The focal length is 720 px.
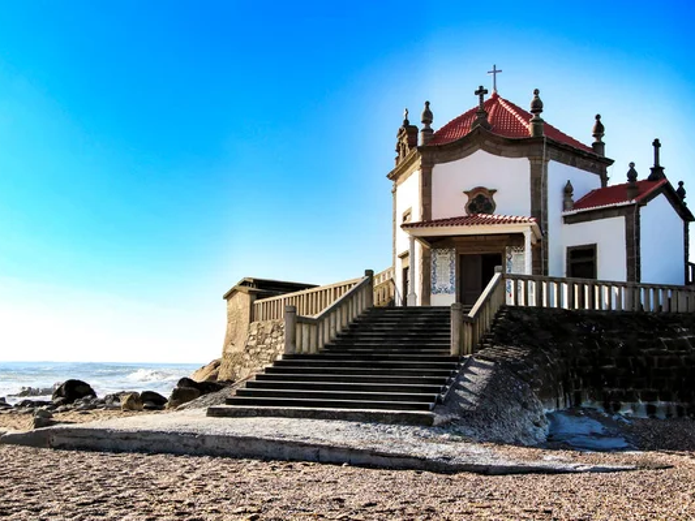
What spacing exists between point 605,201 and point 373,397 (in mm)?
12517

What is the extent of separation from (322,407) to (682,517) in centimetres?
678

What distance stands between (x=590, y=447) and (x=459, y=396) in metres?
2.12

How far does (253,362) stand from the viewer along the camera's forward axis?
69.1 ft

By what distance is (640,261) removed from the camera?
20447mm

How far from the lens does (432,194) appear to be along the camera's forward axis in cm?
2191

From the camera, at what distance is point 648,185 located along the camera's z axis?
21.6 meters

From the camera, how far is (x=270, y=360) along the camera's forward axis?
19.8 meters

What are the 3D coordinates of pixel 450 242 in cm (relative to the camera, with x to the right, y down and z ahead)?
(297, -51, 2080)

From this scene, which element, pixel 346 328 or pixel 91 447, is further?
pixel 346 328

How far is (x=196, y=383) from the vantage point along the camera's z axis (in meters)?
20.9

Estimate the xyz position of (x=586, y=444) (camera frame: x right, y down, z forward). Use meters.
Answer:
(3.77, 2.91, 11.37)

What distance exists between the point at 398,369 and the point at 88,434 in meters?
5.56

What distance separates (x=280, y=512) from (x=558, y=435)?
7.34 meters

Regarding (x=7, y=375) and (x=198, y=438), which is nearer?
(x=198, y=438)

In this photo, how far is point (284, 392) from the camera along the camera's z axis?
12.5 m

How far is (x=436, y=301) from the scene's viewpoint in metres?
21.0

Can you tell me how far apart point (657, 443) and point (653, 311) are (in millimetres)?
6075

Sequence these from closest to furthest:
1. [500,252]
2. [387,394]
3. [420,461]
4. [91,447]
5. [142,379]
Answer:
1. [420,461]
2. [91,447]
3. [387,394]
4. [500,252]
5. [142,379]

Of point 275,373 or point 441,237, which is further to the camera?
point 441,237

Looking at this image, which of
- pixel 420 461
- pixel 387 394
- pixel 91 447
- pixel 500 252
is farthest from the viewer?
pixel 500 252

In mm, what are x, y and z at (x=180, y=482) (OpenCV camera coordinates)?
(-1701, 2267, 7359)

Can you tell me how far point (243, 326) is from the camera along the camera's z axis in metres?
22.7
